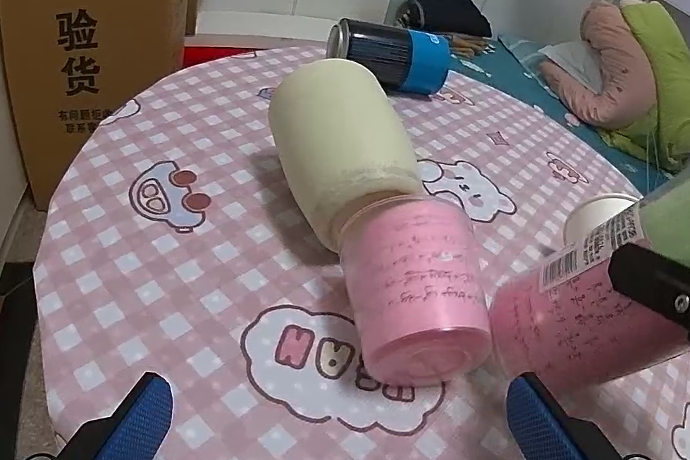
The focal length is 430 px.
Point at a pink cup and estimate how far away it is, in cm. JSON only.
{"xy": [407, 251], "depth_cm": 18.7}
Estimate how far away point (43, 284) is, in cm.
18.6
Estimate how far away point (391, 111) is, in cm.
24.4
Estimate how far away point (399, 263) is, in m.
0.186
